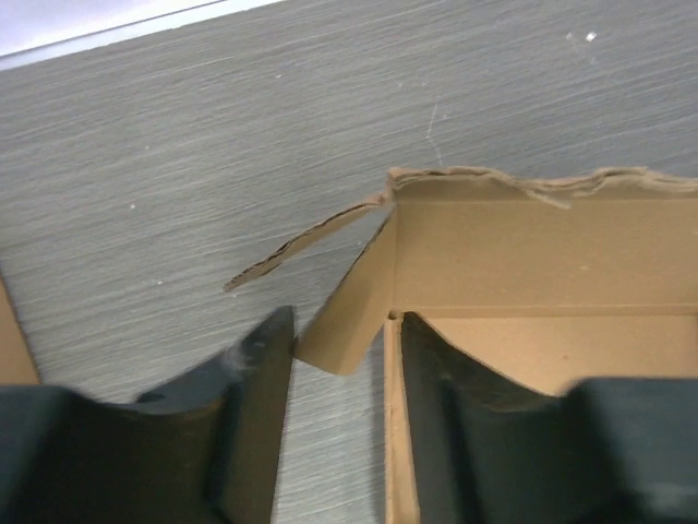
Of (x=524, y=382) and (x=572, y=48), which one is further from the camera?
(x=572, y=48)

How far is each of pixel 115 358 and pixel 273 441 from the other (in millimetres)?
315

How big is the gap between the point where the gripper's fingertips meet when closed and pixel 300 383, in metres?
0.225

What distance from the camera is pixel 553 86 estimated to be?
378 millimetres

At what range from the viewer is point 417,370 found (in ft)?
0.323

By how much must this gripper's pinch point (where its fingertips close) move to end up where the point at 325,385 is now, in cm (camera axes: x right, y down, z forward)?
(-1.8, 8.4, 20.6)

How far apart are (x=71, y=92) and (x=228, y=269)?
0.221 meters

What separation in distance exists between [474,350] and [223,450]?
311 mm

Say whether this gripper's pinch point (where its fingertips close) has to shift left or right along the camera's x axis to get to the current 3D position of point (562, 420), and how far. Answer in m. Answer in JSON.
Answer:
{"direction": "right", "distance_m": 0.022}

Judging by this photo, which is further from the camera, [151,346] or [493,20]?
[493,20]

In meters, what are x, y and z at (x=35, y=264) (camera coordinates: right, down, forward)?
(-0.275, 0.001, 0.369)

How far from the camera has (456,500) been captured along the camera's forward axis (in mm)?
71

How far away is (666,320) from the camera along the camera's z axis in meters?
0.338

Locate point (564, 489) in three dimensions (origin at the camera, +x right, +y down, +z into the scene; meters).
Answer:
(0.020, 0.021, 0.039)

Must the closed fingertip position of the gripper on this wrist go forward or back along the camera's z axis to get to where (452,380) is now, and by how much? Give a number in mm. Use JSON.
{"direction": "back", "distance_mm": 66}

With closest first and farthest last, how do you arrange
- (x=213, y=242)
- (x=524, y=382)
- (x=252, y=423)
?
(x=252, y=423) < (x=524, y=382) < (x=213, y=242)

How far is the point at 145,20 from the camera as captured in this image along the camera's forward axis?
0.392 m

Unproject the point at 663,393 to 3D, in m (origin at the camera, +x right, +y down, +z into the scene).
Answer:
(0.026, 0.011, 0.035)

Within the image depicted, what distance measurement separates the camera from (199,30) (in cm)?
38.9

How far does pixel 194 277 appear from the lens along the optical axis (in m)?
0.366

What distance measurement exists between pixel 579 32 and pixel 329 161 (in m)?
0.255

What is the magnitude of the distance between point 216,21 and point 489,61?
9.92 inches

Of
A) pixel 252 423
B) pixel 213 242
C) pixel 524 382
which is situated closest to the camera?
pixel 252 423

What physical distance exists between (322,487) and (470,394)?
318mm

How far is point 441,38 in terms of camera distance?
0.384 metres

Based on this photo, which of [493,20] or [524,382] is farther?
[493,20]

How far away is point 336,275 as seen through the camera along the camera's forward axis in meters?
0.364
